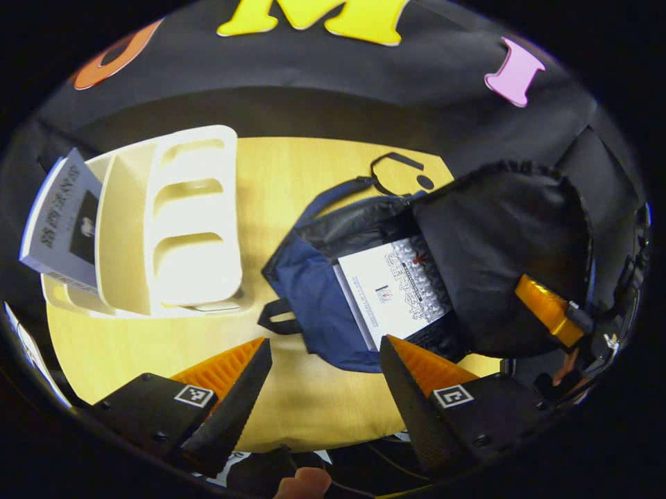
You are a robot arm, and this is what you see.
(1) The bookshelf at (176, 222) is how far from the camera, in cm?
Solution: 17.6 cm
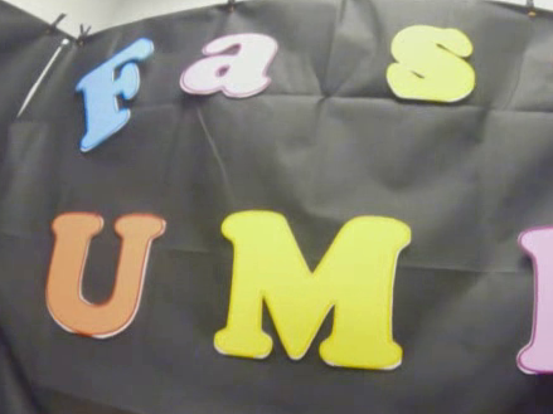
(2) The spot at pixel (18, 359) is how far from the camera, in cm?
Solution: 83.5 cm
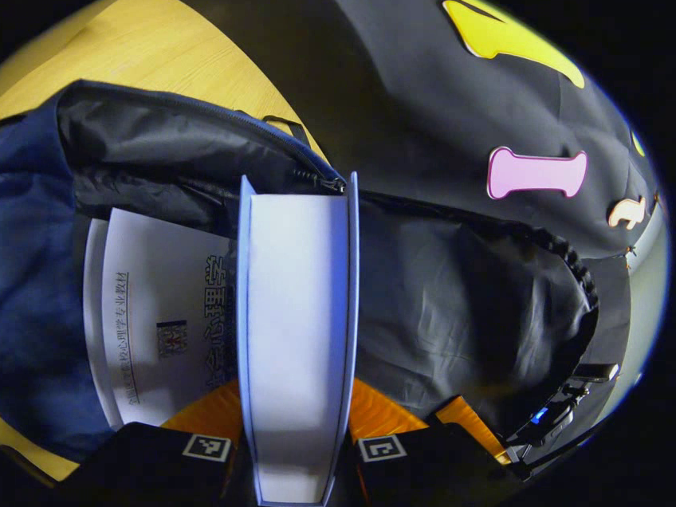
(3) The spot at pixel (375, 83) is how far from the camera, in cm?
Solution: 31.4 cm
